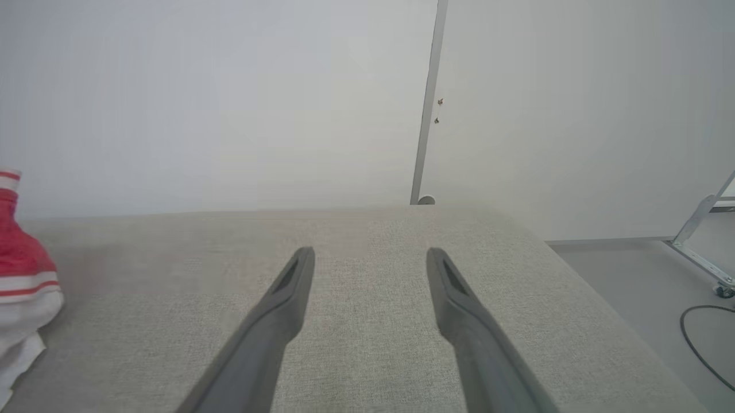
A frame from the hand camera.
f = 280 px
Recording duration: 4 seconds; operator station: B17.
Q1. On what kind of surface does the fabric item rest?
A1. A plain grey-beige textured surface.

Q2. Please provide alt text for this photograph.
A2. Two gripper fingers extend over a plain tabletop with red and white fabric at the left edge.

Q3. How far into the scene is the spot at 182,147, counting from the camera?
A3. 20.0 inches

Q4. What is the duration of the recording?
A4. The duration of the recording is 4 seconds.

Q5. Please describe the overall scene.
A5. A pair of dark gripper fingers reaches over a largely empty, textured grey-beige surface, with a piece of red and white fabric partly visible at the left edge. Behind the surface are pale panels divided by a narrow grey strip. On the right, a grey floor is visible with a dark cable and part of a metal frame on a caster.

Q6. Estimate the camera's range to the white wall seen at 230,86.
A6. 18.4 inches

